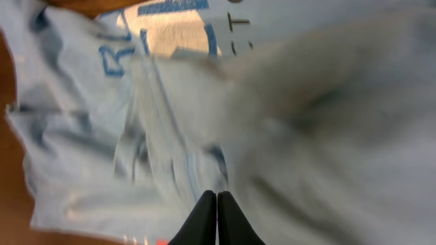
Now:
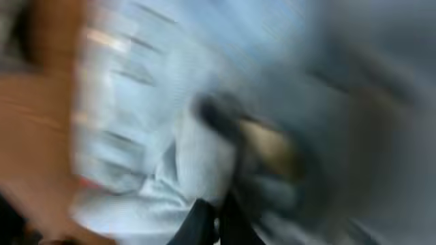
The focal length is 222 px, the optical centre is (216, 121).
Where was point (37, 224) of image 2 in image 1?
out of view
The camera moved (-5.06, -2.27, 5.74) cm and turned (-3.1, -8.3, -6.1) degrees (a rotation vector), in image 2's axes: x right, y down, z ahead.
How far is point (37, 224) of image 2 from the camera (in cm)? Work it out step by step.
In image 1: out of view, so can't triangulate
Estimated depth ≈ 44.5 cm
